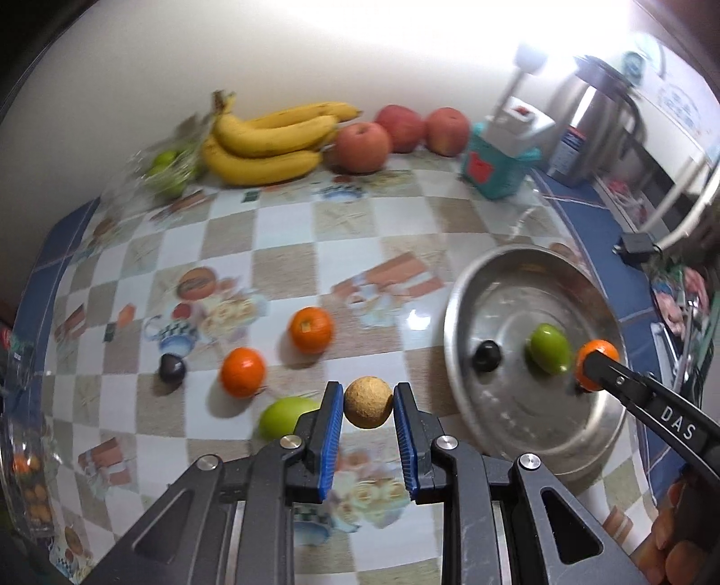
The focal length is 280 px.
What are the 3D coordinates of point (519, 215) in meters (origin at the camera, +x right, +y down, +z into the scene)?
(0.211, -0.137, 0.315)

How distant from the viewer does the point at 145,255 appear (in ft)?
0.862

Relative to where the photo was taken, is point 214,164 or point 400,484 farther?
point 214,164

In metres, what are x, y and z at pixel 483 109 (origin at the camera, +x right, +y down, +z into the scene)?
(0.208, -0.364, 0.350)

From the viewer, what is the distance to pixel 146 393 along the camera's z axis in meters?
0.201

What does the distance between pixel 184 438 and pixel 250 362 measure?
105mm

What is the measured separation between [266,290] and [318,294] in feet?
0.169

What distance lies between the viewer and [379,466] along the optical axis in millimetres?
192

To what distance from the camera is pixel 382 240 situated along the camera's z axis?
10.97 inches

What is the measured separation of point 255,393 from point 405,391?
0.151 meters

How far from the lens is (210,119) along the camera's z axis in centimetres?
31.5

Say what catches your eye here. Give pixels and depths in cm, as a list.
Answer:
- bench (351,225): 28.5 cm
- tan ball-like fruit (366,400): 11.9 cm

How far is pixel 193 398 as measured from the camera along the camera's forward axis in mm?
205

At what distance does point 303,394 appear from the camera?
214 millimetres

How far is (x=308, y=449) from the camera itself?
2.92 inches

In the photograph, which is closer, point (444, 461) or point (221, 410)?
point (444, 461)

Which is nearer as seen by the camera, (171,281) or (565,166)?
(171,281)

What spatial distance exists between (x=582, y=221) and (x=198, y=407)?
0.570m
